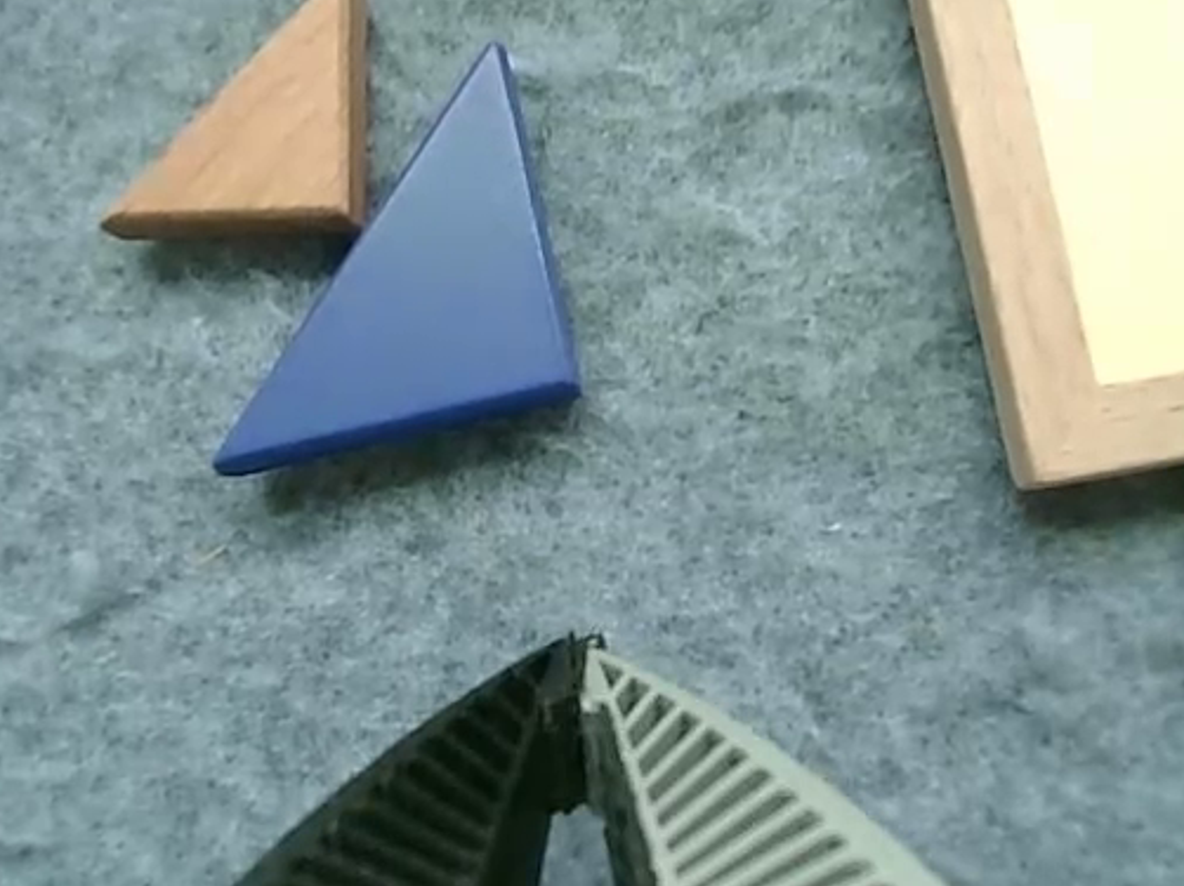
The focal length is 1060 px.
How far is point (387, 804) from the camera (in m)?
0.10
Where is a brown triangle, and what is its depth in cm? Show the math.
Pixel: (270, 159)
Edge pixels: (220, 89), (359, 223)
Size in the image = sqrt((359 - 220)**2 + (223 - 89)**2) = 193 px
Real size ~ 2.5 cm
Depth = focal length * real size / size in the image = 1060 * 2.5 / 193 = 13.7 cm
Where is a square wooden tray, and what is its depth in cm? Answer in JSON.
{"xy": [1166, 118], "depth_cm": 13.1}
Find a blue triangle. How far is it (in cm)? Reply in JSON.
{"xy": [437, 331], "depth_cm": 13.3}
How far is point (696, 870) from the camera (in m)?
0.09
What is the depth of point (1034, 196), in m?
0.13
